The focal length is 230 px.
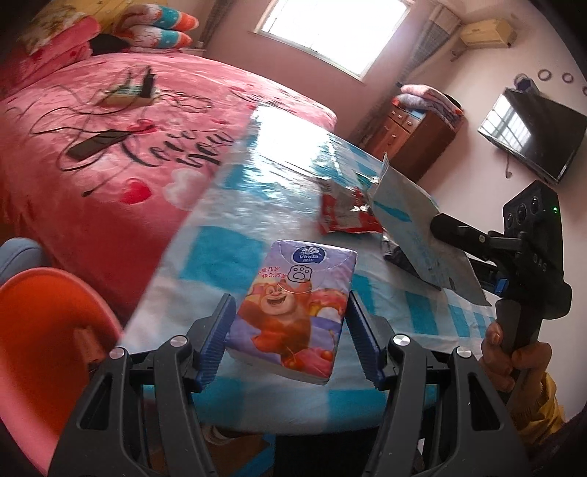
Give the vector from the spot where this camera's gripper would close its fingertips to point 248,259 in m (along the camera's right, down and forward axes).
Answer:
(-0.031, -0.020, 0.039)

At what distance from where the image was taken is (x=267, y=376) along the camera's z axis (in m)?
0.12

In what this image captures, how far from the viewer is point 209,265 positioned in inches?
5.93

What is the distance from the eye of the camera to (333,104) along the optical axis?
226.1 centimetres

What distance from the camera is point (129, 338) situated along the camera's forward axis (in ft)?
0.31

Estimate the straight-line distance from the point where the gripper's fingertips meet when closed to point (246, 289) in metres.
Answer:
0.04

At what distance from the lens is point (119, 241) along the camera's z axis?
221mm

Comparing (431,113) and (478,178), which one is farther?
(431,113)

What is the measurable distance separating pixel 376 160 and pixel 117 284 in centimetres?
63.8

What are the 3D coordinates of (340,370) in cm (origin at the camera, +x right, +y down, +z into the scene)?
(3.6, 9.3, 13.9)

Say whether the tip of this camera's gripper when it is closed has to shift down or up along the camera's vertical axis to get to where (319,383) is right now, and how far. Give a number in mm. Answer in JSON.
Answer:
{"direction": "down", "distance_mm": 29}

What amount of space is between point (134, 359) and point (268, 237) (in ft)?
0.48

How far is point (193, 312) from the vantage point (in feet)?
0.41

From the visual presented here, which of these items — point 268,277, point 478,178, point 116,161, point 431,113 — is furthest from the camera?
point 431,113

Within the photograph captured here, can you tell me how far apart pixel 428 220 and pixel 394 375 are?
0.379 feet

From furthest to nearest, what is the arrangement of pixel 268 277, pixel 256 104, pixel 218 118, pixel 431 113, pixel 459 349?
pixel 431 113
pixel 256 104
pixel 218 118
pixel 268 277
pixel 459 349

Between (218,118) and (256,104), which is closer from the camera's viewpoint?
(218,118)

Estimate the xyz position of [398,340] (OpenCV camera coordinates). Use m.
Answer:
(0.041, 0.038, 0.072)

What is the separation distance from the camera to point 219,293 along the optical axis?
140mm

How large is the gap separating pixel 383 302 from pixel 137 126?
58.0 cm

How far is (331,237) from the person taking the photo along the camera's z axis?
0.770 feet

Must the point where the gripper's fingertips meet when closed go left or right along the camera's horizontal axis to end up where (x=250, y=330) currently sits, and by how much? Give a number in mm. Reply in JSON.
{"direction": "left", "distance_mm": 18}

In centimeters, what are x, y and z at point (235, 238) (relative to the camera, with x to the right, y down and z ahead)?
(-4.4, -0.1, 17.8)

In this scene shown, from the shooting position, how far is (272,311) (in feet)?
0.33

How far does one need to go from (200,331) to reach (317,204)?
0.21m

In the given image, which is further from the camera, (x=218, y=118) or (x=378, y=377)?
(x=218, y=118)

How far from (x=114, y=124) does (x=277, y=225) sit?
487 mm
